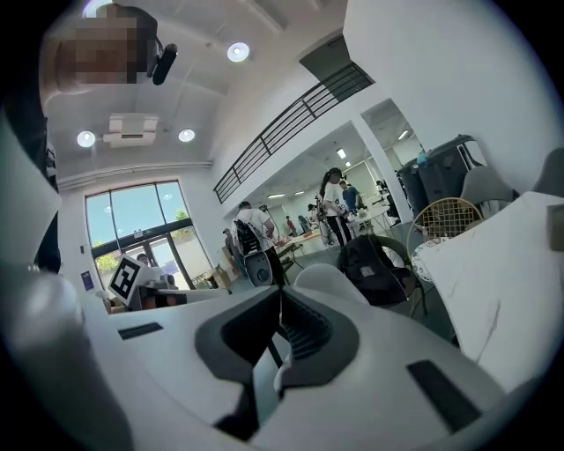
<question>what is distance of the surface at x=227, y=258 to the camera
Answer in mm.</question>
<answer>roughly 4642 mm</answer>
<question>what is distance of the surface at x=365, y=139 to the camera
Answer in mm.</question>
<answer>roughly 2133 mm</answer>
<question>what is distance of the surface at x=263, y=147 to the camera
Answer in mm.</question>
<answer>roughly 3554 mm</answer>
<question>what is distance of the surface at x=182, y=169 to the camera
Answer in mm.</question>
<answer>roughly 4482 mm</answer>
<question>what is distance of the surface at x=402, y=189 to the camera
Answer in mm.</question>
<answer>roughly 2008 mm</answer>
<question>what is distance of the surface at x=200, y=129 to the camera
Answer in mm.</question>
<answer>roughly 4076 mm</answer>
